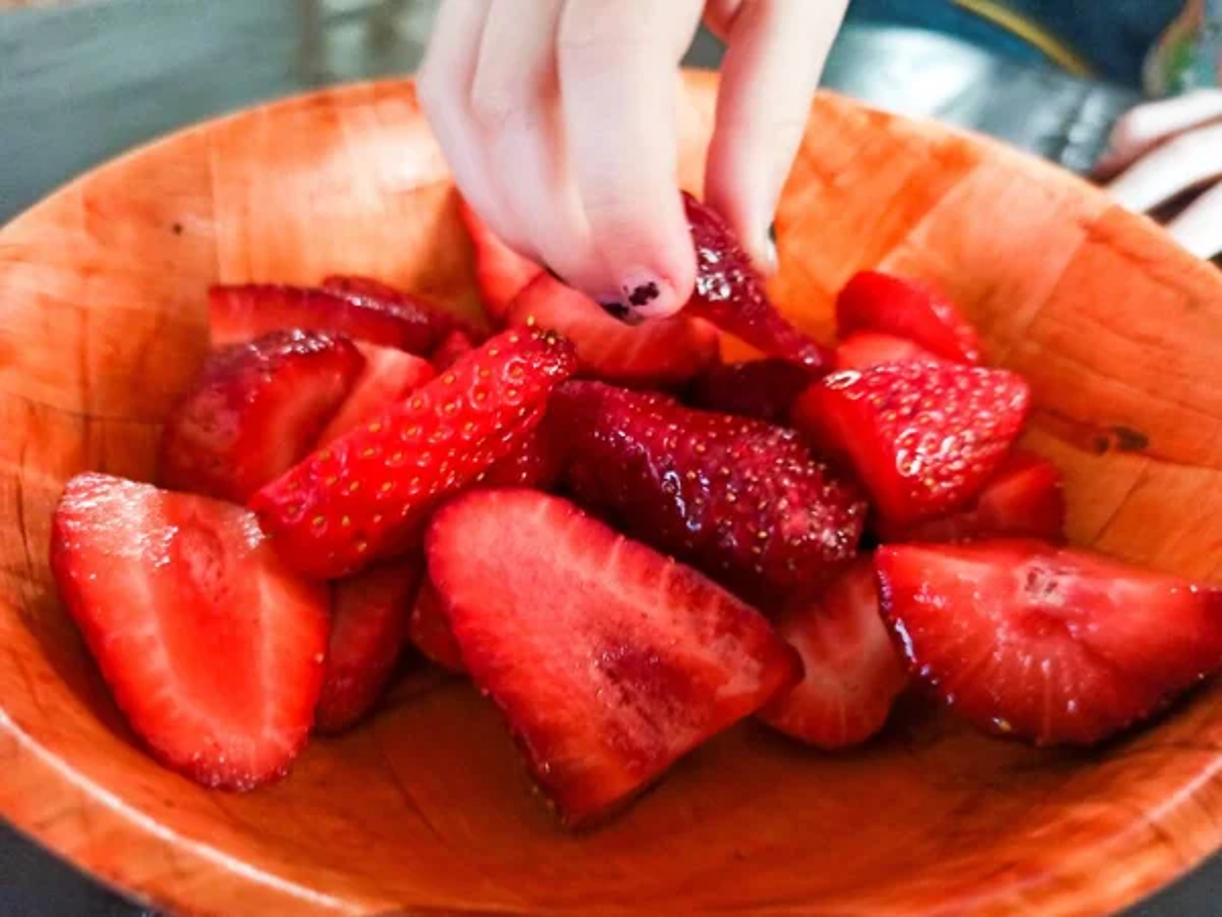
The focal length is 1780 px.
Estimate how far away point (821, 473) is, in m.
0.203
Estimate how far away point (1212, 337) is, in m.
0.216
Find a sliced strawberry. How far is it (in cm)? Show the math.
Position in the image: (595, 644)
Endpoints: (432, 526), (717, 730)
Span in the image = sqrt((717 - 432)**2 + (730 - 526)**2) = 350 px
Physical span ~ 3.7 cm
Distance = focal length * physical span / span in the image = 1780 * 3.7 / 350 = 18.8 cm
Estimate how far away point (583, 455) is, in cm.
20.9
